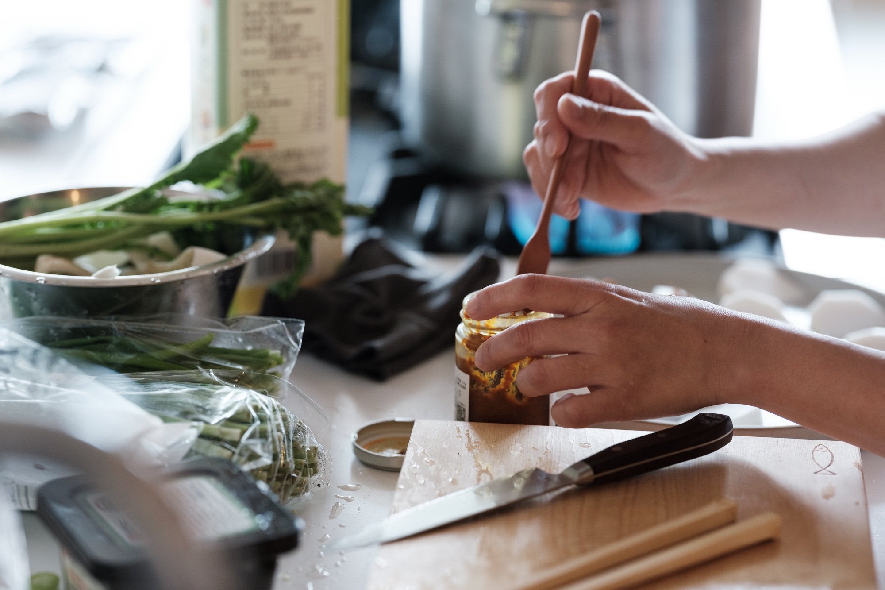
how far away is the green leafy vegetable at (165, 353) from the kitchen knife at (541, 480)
22.8 cm
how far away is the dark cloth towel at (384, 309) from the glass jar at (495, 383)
23.7 cm
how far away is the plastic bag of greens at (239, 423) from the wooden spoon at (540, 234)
22.5 cm
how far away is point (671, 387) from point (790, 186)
30.0 cm
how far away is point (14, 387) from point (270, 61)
35.5 cm
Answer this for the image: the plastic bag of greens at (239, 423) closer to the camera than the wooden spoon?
yes
